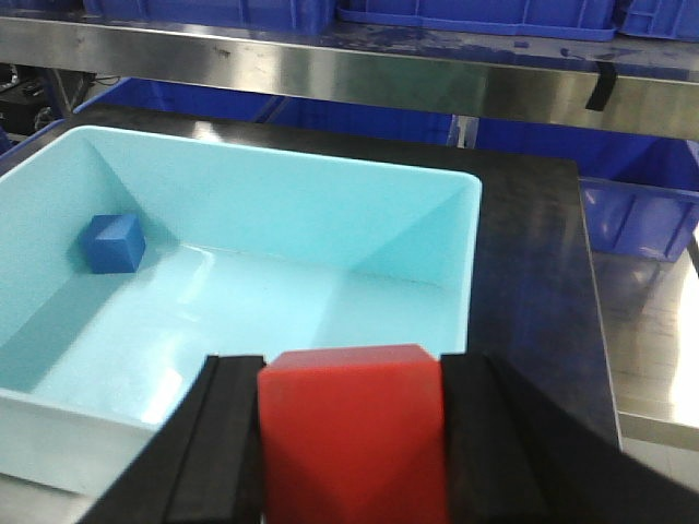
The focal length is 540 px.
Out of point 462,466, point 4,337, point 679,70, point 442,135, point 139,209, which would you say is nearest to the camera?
point 462,466

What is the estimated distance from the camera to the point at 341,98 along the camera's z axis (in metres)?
0.611

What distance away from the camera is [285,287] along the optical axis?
0.427 meters

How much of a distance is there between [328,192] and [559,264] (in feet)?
0.690

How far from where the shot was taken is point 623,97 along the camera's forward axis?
0.537 metres

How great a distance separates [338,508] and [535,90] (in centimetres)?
53.6

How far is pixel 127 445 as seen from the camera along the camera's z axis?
0.783 feet

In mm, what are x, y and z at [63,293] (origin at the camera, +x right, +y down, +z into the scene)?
(-219, 38, 419)

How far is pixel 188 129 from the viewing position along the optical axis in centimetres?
66.3

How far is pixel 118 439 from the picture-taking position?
23.5 cm

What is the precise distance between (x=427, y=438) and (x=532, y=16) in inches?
27.62

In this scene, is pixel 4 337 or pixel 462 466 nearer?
pixel 462 466

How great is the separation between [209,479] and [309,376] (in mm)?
25

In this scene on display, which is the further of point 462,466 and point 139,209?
point 139,209

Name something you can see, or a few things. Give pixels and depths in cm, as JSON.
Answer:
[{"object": "blue cube", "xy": [115, 242], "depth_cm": 41.8}, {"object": "light-blue tub", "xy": [469, 245], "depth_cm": 31.7}, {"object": "red cube", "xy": [352, 431], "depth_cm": 9.4}]

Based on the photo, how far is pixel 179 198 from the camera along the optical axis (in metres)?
0.444

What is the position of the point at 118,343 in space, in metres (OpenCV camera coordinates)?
(-0.162, 0.070, 0.381)

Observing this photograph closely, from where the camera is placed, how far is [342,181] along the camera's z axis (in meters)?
0.399
